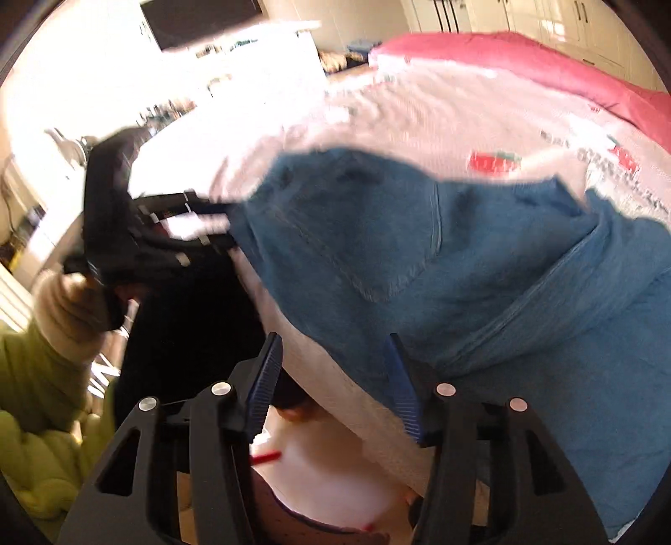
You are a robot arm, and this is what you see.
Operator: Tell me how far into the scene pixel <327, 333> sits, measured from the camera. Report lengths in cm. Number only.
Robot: 16.1
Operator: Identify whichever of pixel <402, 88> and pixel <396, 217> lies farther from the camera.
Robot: pixel <402, 88>
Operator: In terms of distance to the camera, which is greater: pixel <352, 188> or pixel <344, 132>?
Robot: pixel <344, 132>
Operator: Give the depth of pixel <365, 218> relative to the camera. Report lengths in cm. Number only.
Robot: 18.5
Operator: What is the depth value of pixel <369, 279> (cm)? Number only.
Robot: 16.7
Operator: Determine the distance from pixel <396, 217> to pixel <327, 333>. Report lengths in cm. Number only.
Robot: 9.5
